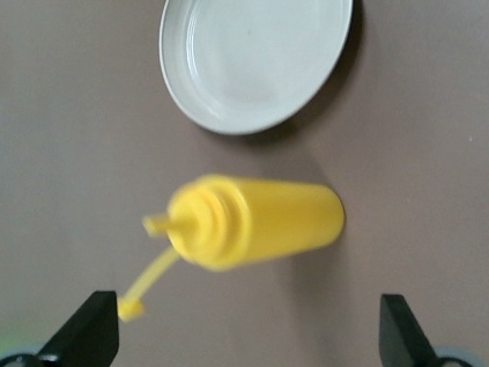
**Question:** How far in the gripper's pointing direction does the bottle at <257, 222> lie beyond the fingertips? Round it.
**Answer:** 7 cm

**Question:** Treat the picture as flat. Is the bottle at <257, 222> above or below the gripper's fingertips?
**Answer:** above

